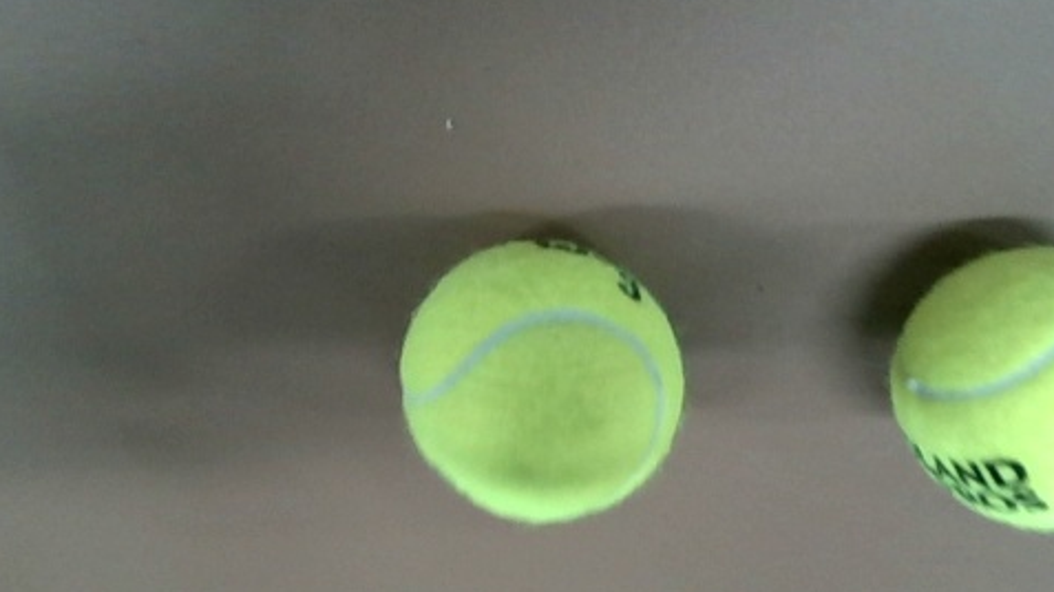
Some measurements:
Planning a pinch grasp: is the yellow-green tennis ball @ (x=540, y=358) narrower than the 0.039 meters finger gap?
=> no
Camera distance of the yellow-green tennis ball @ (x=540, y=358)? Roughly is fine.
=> about 0.18 meters
